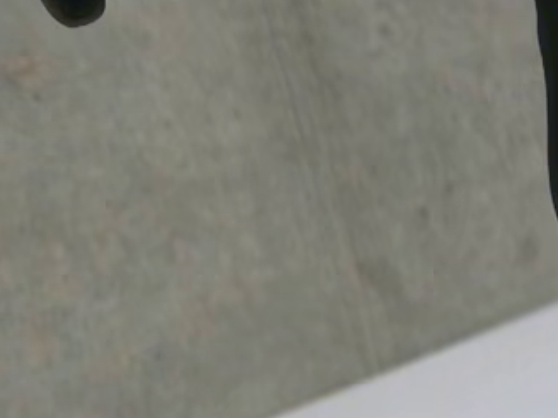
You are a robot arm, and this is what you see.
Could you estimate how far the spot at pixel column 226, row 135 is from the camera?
679 millimetres

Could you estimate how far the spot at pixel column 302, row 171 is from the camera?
699 millimetres

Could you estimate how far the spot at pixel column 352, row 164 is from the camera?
709 millimetres

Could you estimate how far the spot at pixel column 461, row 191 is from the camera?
736 millimetres

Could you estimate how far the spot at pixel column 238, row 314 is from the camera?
701 millimetres

